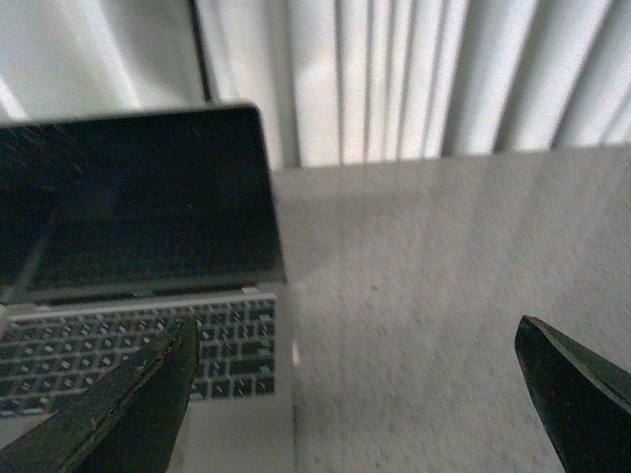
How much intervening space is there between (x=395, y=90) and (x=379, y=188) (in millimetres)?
133

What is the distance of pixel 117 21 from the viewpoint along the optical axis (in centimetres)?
44.6

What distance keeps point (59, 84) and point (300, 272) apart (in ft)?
1.341

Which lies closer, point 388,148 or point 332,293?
point 332,293

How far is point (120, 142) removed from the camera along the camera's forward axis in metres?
0.276

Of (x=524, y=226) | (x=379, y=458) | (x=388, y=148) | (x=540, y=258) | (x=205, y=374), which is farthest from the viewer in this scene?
(x=388, y=148)

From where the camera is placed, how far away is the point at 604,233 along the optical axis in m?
0.472

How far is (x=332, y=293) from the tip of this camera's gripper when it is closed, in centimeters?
32.1

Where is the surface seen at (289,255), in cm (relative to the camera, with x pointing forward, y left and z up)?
(46.6, 3.1, -1.7)

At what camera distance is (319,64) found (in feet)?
1.599

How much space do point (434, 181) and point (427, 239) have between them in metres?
0.128

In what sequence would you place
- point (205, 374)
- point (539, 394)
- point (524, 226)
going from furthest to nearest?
point (524, 226), point (205, 374), point (539, 394)

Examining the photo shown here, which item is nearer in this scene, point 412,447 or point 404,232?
point 412,447

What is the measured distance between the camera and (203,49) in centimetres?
44.2

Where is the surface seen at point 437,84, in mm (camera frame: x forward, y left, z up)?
(522, -162, 210)

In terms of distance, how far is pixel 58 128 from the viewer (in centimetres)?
26.3

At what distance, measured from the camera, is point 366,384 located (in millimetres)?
340

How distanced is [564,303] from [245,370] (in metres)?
0.324

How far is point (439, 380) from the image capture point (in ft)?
1.114

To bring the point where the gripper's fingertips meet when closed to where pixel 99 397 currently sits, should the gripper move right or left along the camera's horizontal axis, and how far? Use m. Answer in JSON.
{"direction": "left", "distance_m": 0.046}

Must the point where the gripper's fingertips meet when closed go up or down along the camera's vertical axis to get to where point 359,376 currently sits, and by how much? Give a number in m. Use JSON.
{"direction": "down", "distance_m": 0.097}

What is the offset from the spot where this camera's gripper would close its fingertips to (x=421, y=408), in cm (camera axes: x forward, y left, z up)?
(22.2, -7.9, -11.6)

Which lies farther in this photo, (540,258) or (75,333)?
(540,258)

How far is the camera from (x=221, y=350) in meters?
0.368

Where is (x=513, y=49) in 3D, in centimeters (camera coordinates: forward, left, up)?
(49.7, -25.2, 24.5)

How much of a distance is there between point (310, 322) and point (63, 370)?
0.764 feet

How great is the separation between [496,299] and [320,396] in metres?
0.208
